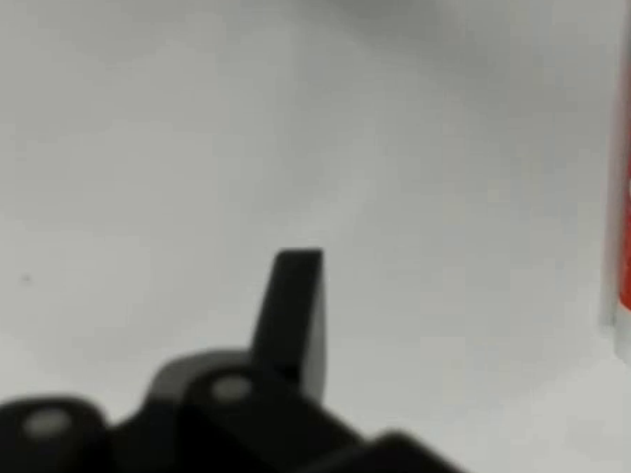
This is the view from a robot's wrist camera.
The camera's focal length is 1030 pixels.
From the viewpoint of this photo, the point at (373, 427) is 29.1 centimeters away.
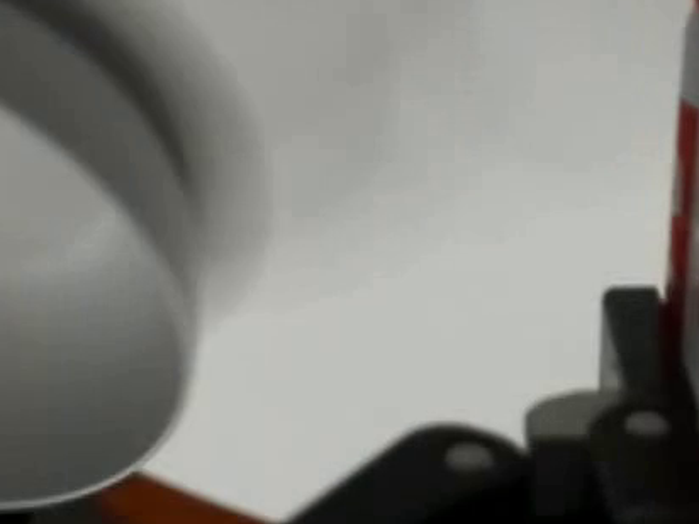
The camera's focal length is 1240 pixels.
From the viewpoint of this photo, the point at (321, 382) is 41.8 centimeters away.
